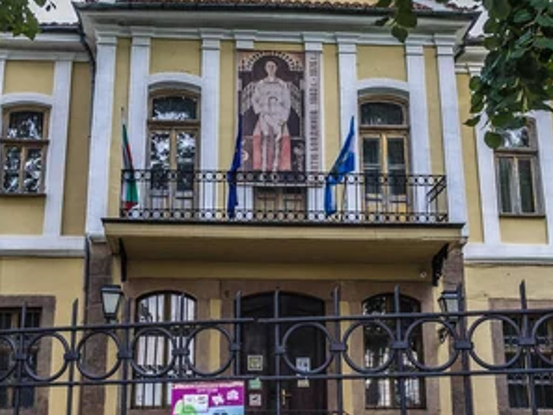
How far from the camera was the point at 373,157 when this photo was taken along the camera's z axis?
15.0 meters

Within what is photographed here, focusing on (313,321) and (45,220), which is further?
(45,220)

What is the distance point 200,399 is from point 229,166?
1074 centimetres

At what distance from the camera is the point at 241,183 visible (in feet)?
46.2

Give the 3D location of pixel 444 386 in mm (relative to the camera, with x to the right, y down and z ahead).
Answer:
(2778, 2956, 14233)

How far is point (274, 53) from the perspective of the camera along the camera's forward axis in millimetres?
15095

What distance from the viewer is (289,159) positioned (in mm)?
14479

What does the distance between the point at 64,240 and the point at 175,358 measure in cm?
1136

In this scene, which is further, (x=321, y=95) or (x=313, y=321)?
(x=321, y=95)

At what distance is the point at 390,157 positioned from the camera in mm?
14963

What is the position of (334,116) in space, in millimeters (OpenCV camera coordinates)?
(1016, -1612, 14853)

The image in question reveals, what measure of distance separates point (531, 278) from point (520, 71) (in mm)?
11646

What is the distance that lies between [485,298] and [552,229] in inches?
70.3

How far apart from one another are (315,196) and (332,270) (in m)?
1.33

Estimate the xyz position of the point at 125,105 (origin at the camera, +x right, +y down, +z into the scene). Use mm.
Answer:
(-2609, -1773, 14527)

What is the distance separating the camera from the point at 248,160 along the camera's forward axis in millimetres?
14411

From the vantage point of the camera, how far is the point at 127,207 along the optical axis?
13.8 metres

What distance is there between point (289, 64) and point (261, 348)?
16.5 ft

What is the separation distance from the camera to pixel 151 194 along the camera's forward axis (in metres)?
14.1

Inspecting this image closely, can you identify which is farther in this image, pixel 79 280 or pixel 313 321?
pixel 79 280

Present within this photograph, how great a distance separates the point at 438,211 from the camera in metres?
14.3
